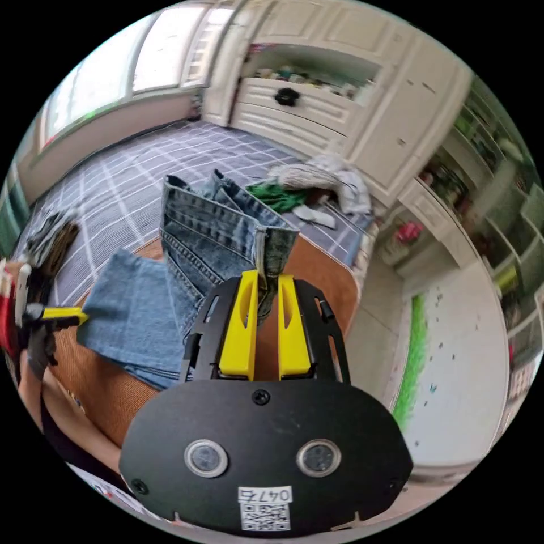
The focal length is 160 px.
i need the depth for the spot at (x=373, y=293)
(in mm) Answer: 1366 millimeters
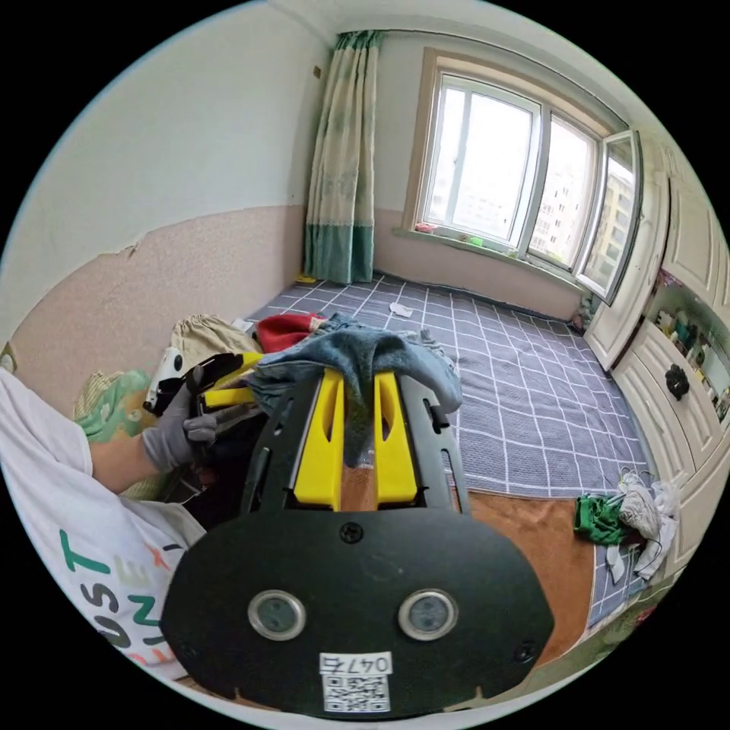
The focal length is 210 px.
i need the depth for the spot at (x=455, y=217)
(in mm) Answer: 1576 millimeters
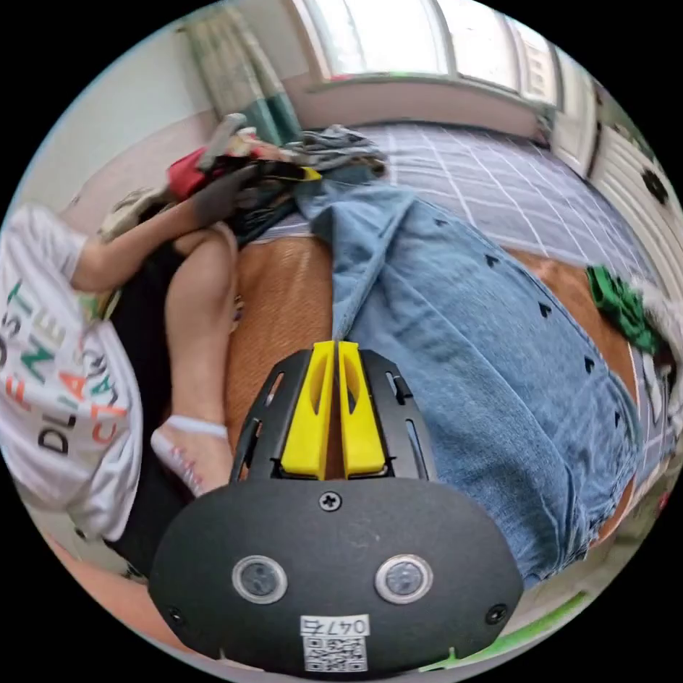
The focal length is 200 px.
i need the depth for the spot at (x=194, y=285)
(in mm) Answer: 307 millimeters
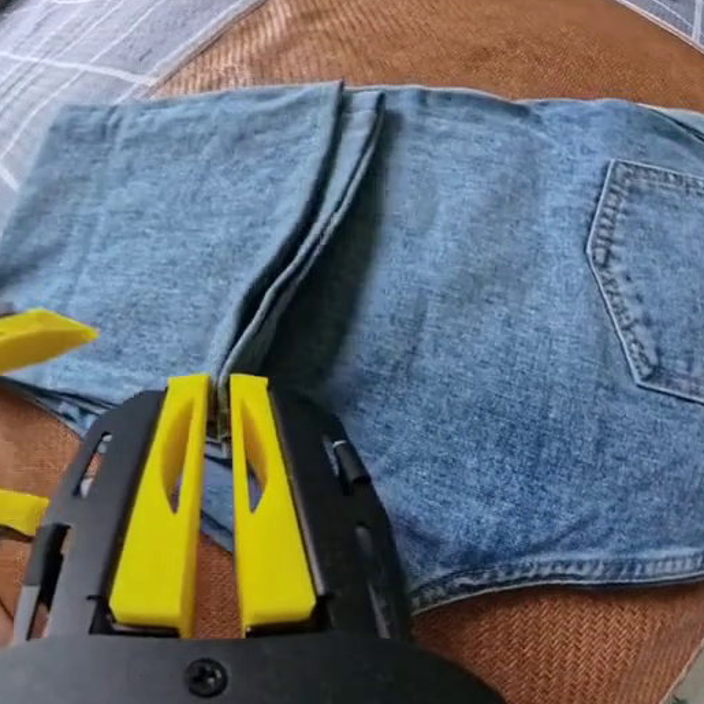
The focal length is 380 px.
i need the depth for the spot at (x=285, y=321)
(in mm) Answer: 238 millimeters
